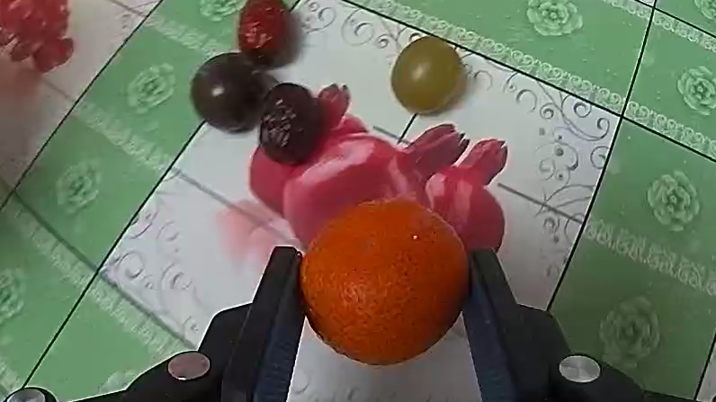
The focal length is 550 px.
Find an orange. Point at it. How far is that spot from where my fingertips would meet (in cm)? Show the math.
Where the fingertips would meet: pixel (381, 272), depth ≈ 12.9 cm
Orange: pixel (383, 272), depth ≈ 10.4 cm
Ahead = object depth - fingertip depth = 10.4 - 12.9 = -2.5 cm
Right of the fingertips ≈ 0.0 cm
Down from the fingertips ≈ -0.7 cm
Straight-line distance = √(ahead² + right² + down²) = √((-2.5)² + 0.0² + (-0.7)²) = 2.6 cm
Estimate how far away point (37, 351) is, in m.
0.153
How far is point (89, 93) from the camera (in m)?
0.206
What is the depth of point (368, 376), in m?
0.149
